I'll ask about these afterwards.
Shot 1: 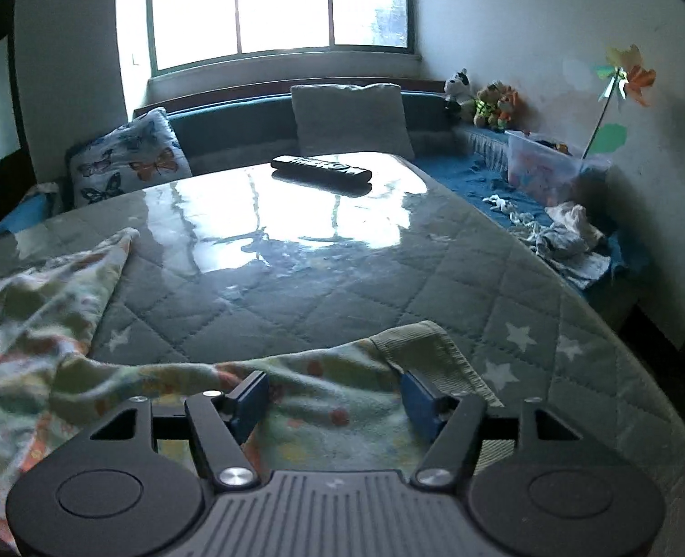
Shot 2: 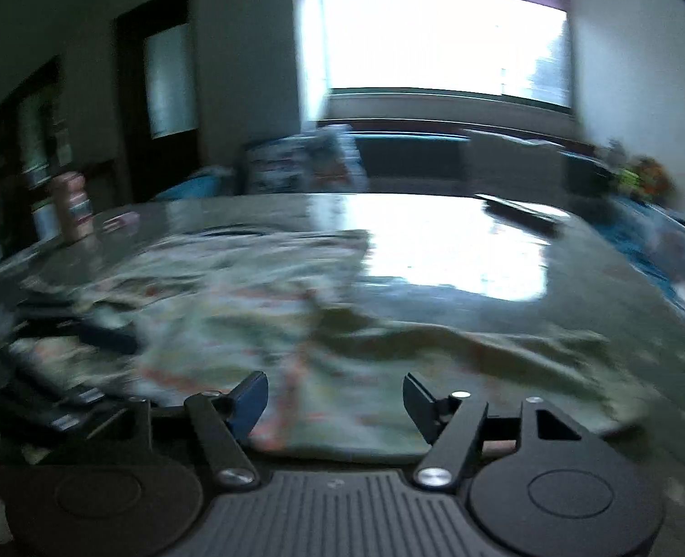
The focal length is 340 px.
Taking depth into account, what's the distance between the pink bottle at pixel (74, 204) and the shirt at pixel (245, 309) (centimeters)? The actual distance between the pink bottle at pixel (74, 204) and the shirt at pixel (245, 309) is close to 57.7 cm.
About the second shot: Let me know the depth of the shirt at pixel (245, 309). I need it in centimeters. The shirt at pixel (245, 309) appears at a camera distance of 28.4 cm.
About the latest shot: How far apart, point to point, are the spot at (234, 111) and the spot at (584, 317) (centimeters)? Straight-line distance, the spot at (234, 111) to the spot at (584, 317): 229.1 cm.
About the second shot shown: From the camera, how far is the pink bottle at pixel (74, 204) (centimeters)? The distance between the lens and the pink bottle at pixel (74, 204) is 53.8 cm.
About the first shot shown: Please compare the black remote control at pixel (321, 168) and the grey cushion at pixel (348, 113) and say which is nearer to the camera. Of the black remote control at pixel (321, 168) and the grey cushion at pixel (348, 113), the camera is closer to the black remote control.
